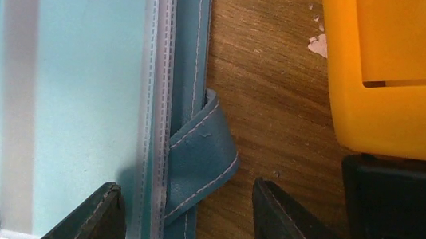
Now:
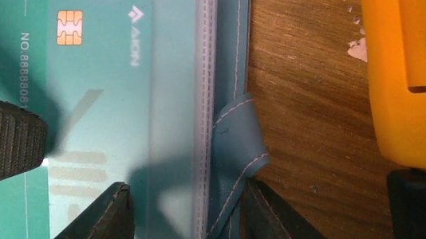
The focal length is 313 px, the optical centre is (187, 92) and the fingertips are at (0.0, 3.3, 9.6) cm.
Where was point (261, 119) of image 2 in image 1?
[228, 109]
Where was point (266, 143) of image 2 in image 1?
[233, 133]
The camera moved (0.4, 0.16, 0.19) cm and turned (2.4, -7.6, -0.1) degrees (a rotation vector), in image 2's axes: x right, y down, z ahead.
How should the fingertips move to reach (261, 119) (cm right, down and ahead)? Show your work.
Same point in image 1: (228, 109)
Lens distortion: small, but the shift is too small to rely on once the turn is undone
Depth by eye ≈ 10.1 cm
Right of the camera = (x − centre x) × depth / focal length = (261 − 187) × 10.1 / 313 = 2.4 cm
Down from the camera = (y − centre y) × depth / focal length = (119 − 92) × 10.1 / 313 = 0.9 cm
Offset = (right, down, depth) − fingertips = (2.4, 0.9, 10.1) − (0.0, 3.3, 9.6) = (2.4, -2.4, 0.5) cm
Would the fingertips close on that exact spot? no
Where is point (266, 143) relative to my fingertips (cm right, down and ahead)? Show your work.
Same point in image 1: (233, 133)
Lens distortion: small
Without the rotation = (233, 133) rotated by (-2.4, 7.6, 0.1) degrees = (277, 148)
Shift in x = 277 − 266 = 11 px
Pixels from centre = 277 − 187 = 90 px
Depth = (focal length × move right − pixels from centre × move ahead) / shift = (313 × 0.4 − 90 × 0.19) / 11 = (125.2 − 17.1) / 11 = 108.1 / 11 = 9.8 cm
Right of the camera = (x − centre x) × depth / focal length = (266 − 187) × 9.8 / 313 = 2.5 cm
Down from the camera = (y − centre y) × depth / focal length = (143 − 92) × 9.8 / 313 = 1.6 cm
Offset = (right, down, depth) − fingertips = (2.5, 1.6, 9.8) − (0.0, 3.3, 9.6) = (2.5, -1.7, 0.2) cm
Would the fingertips close on that exact spot? maybe
